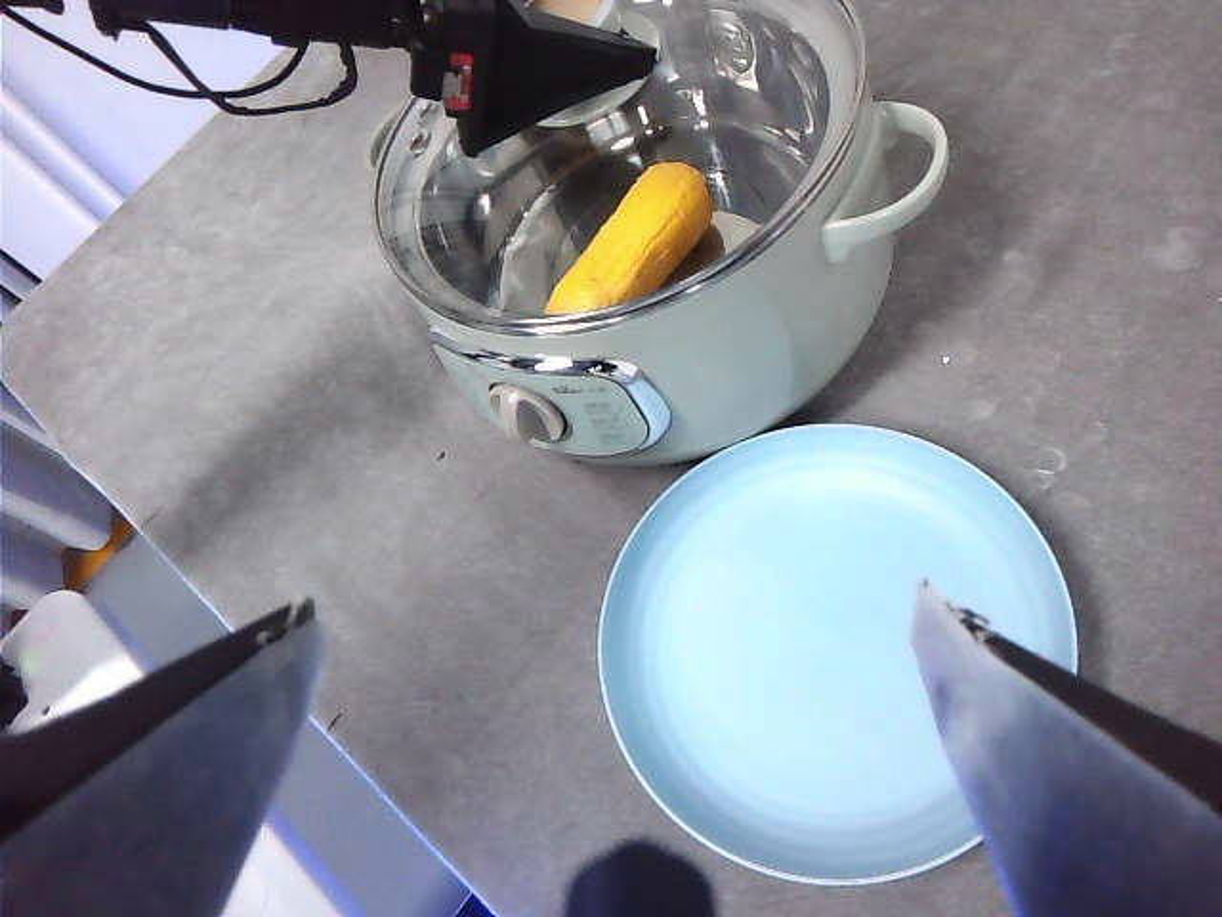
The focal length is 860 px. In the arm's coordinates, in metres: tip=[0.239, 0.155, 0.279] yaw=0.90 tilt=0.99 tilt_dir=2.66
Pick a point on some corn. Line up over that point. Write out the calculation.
Corn: at (659, 220)
Going straight down, the gripper lands at: (795, 872)
Offset right in the picture ≈ -0.029 m
Offset up in the picture ≈ 0.288 m
Picture right, in the arm's axes = (cos(yaw), sin(yaw)) = (cos(0.90), sin(0.90)) = (0.622, 0.783)
Picture up, in the arm's axes = (-sin(yaw), cos(yaw)) = (-0.783, 0.622)
Move = offset right × picture right + offset up × picture up = -0.029 × (0.622, 0.783) + 0.288 × (-0.783, 0.622) = (-0.244, 0.156) m
Target = tip + move = (0.239, 0.155) + (-0.244, 0.156) = (-0.005, 0.311) m
Length of the move = √((-0.244)² + 0.156²) = 0.290 m
Lined up before moving (within 0.02 m)? 0.290 ≥ 0.02, so no
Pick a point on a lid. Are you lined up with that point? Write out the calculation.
Lid: at (749, 100)
Going straight down, the gripper lands at: (795, 872)
Offset right in the picture ≈ 0.022 m (measured parallel to the ground, though from here the point appears left of the landing spot)
Offset up in the picture ≈ 0.367 m
Picture right, in the arm's axes = (cos(yaw), sin(yaw)) = (cos(0.90), sin(0.90)) = (0.622, 0.783)
Picture up, in the arm's axes = (-sin(yaw), cos(yaw)) = (-0.783, 0.622)
Move = offset right × picture right + offset up × picture up = 0.022 × (0.622, 0.783) + 0.367 × (-0.783, 0.622) = (-0.274, 0.245) m
Target = tip + move = (0.239, 0.155) + (-0.274, 0.245) = (-0.035, 0.400) m
Length of the move = √((-0.274)² + 0.245²) = 0.368 m
Lined up (within 0.02 m)? 0.368 ≥ 0.02, so no
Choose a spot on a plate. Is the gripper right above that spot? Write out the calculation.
Plate: at (770, 715)
Going straight down, the gripper lands at: (795, 872)
Offset right in the picture ≈ -0.006 m
Offset up in the picture ≈ 0.064 m
Picture right, in the arm's axes = (cos(yaw), sin(yaw)) = (cos(0.90), sin(0.90)) = (0.622, 0.783)
Picture up, in the arm's axes = (-sin(yaw), cos(yaw)) = (-0.783, 0.622)
Move = offset right × picture right + offset up × picture up = -0.006 × (0.622, 0.783) + 0.064 × (-0.783, 0.622) = (-0.054, 0.035) m
Target = tip + move = (0.239, 0.155) + (-0.054, 0.035) = (0.185, 0.190) m
Length of the move = √((-0.054)² + 0.035²) = 0.064 m
Lined up (within 0.02 m)? 0.064 ≥ 0.02, so no
